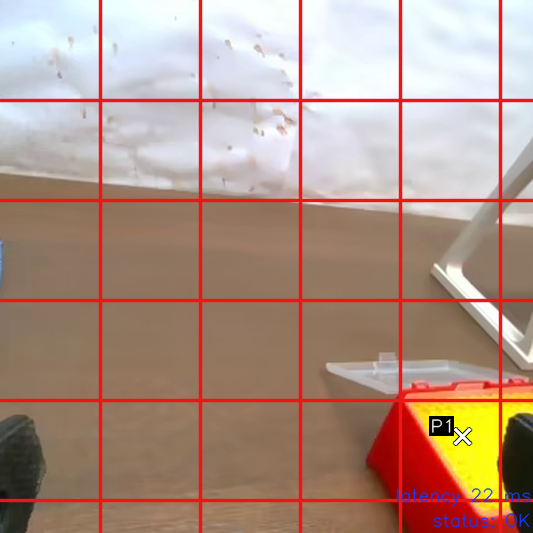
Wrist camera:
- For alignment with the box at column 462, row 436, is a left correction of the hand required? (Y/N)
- N
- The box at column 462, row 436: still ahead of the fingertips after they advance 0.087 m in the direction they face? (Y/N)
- Y
